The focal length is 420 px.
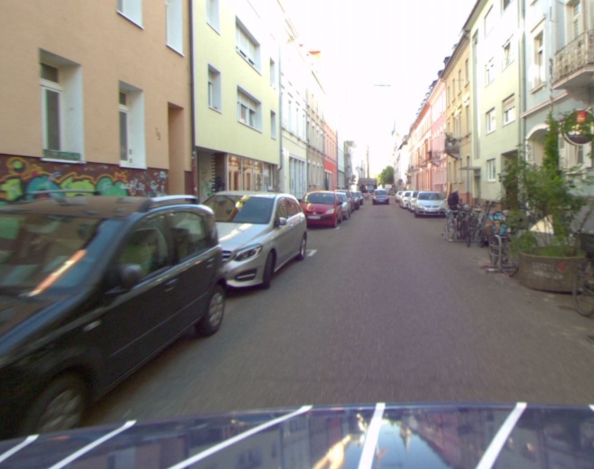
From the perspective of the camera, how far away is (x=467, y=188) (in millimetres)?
27639

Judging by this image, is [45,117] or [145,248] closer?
[145,248]

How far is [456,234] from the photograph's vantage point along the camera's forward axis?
1159 centimetres

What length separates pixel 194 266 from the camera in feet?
15.1

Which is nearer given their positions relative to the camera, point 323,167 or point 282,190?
point 282,190

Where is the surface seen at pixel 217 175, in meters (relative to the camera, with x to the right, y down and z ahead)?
(-2.68, -2.19, 15.92)

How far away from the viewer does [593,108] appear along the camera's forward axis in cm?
1020

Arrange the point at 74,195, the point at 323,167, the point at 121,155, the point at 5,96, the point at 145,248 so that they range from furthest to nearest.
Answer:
the point at 323,167 > the point at 121,155 > the point at 74,195 > the point at 5,96 > the point at 145,248

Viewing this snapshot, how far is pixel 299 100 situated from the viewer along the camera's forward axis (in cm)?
2959

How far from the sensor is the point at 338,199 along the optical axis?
18721 millimetres

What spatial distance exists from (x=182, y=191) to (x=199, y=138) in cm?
195

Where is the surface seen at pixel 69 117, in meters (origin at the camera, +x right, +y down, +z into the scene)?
(-4.01, -2.19, 8.46)

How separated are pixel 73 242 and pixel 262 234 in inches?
154

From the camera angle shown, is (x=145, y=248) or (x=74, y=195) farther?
(x=74, y=195)

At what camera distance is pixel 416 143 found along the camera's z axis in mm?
65141

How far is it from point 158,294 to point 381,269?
558 centimetres

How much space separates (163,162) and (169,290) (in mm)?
7976

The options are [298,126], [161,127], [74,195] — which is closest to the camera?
[74,195]

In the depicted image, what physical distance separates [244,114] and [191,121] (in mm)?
6632

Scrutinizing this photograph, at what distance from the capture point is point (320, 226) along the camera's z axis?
55.1 feet

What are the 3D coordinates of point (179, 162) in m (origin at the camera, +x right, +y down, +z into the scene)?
(-3.11, -2.07, 12.43)

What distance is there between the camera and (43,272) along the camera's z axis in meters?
4.28

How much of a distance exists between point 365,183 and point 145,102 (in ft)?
227
